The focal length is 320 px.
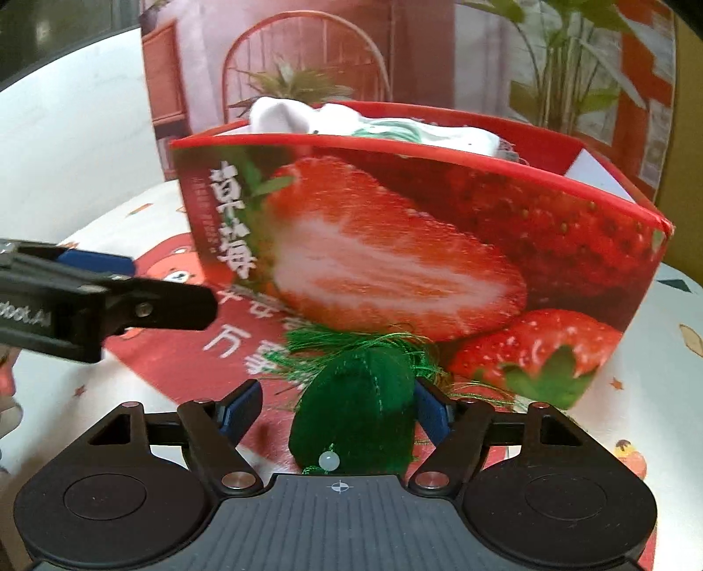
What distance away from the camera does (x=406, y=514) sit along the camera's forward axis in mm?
48

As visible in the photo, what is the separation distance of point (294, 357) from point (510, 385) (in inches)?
5.43

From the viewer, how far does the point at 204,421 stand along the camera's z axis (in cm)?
8.0

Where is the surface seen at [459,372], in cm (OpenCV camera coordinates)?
(7.5, 4.0, 18.7)

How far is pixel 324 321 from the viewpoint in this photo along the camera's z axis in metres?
0.23

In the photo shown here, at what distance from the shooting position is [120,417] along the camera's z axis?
74 millimetres

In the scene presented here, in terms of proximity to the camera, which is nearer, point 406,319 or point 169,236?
point 406,319

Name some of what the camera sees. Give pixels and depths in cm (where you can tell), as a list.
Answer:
- dark green velvet pouch (356, 409)
- red strawberry-print box (396, 246): 16.2 cm

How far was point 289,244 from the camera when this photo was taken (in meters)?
0.20

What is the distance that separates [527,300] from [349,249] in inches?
3.84

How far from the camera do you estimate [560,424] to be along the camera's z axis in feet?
0.23

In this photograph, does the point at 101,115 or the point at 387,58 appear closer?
the point at 387,58

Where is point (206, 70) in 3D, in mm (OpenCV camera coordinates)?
(-316, -577, 603)

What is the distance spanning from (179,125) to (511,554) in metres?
1.02

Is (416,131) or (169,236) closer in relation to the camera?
(416,131)

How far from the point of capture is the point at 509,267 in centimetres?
13.5

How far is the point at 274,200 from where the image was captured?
184 mm

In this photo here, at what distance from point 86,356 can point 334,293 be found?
0.15m
